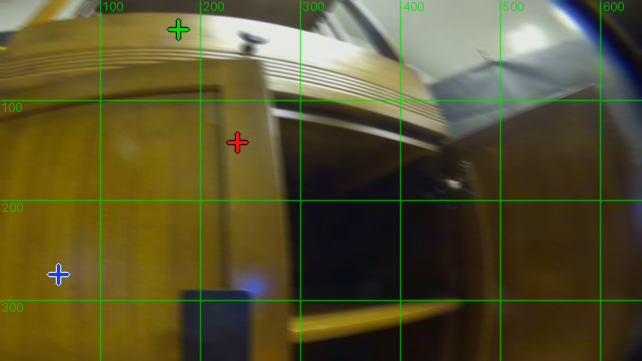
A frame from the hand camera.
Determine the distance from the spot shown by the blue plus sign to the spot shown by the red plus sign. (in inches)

Roughly 6.6 in in a straight line.

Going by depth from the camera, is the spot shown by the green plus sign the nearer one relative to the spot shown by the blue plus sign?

No

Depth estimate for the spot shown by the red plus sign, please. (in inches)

Its depth is about 8.1 in.

